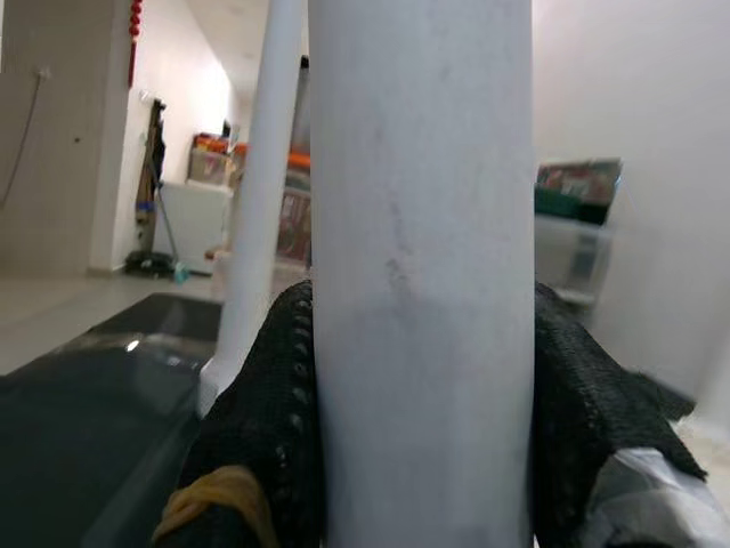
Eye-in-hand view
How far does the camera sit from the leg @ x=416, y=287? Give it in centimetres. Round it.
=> 6 cm.
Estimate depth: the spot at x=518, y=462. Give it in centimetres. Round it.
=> 6 cm.
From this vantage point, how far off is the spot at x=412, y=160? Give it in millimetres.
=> 57 mm.
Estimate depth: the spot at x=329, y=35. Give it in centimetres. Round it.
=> 6 cm.
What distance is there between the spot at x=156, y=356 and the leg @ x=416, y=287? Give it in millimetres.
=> 427 mm.
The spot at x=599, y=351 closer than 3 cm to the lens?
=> No.
